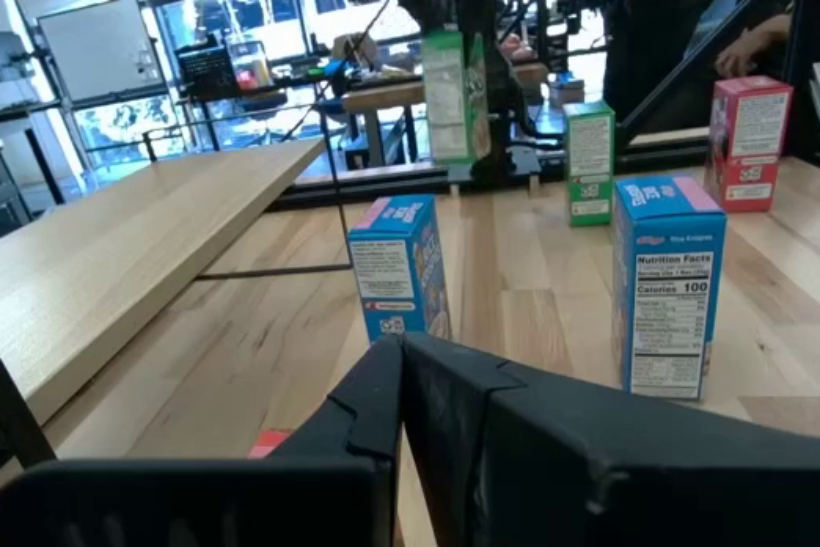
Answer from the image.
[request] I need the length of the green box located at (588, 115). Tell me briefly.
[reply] About 5.0 inches, I think.
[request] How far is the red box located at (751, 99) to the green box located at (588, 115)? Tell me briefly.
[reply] That's roughly 5.6 inches.
